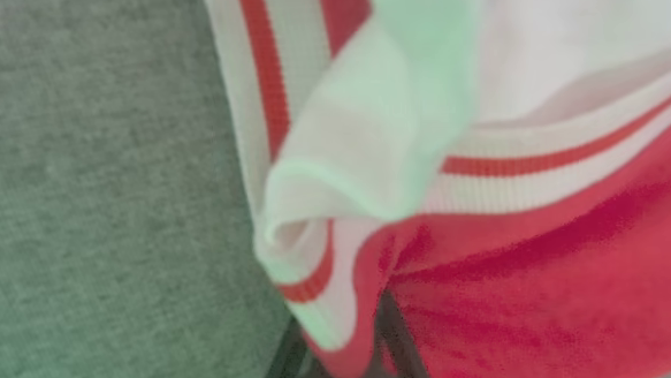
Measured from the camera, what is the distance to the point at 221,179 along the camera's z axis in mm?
92

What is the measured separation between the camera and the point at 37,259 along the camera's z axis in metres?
0.088

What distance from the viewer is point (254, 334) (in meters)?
0.097

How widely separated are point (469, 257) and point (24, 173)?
0.235ft

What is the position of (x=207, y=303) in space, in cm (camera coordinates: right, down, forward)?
(-2.1, 1.9, 9.4)

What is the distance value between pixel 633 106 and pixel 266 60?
6.4 cm

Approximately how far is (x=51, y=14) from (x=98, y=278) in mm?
40

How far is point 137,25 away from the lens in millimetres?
87

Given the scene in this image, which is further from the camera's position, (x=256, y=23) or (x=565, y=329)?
(x=565, y=329)

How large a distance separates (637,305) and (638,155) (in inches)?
1.15

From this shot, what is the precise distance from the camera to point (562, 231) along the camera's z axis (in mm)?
101

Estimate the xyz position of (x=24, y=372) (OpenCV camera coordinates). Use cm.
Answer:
(-4.9, 2.9, 8.9)

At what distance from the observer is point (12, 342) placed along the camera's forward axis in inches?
3.49

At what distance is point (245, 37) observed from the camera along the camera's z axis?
0.276 ft

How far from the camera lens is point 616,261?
0.338 ft

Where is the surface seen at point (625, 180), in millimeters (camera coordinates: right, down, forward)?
(53, -2, 101)

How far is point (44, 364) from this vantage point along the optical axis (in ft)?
0.295

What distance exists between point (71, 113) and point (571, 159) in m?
0.080
